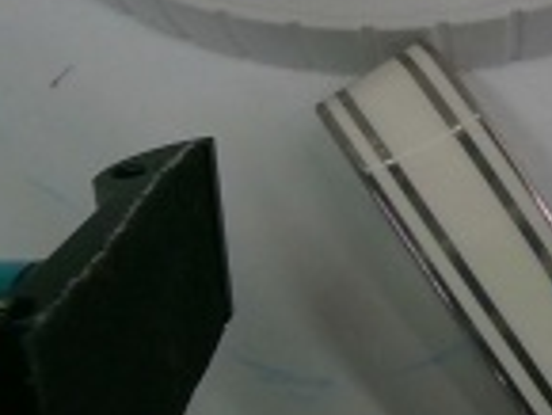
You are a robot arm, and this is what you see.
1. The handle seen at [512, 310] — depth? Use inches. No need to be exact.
Approximately 4 inches.
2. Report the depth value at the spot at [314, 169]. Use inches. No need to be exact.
Approximately 5 inches.
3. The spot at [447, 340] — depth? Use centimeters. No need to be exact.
Approximately 11 centimeters.
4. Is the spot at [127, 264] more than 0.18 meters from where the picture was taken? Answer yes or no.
No.
